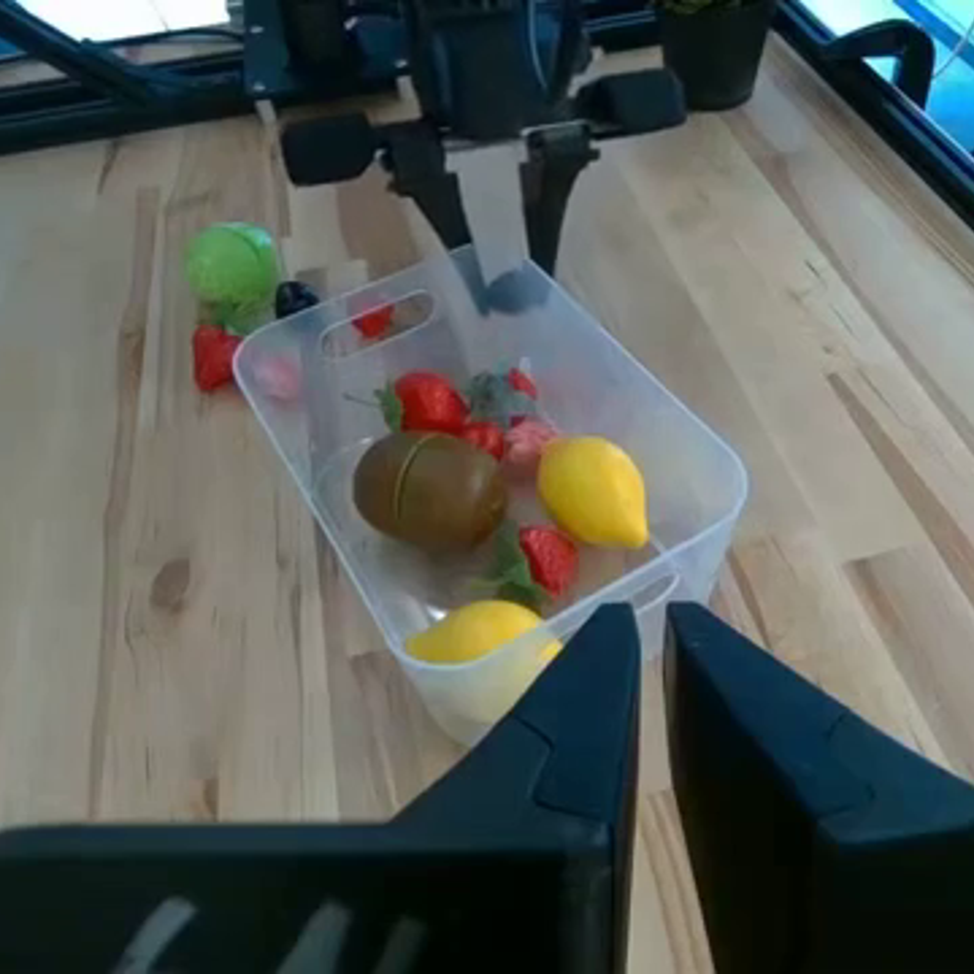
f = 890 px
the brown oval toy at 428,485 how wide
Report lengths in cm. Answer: 6.3 cm.
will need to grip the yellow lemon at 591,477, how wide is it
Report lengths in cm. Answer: 4.1 cm.
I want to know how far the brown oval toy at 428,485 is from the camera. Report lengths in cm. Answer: 35.6 cm.
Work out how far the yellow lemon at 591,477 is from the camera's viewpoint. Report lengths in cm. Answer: 33.1 cm.
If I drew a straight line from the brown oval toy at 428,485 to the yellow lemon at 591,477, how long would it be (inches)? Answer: 2.8 in.
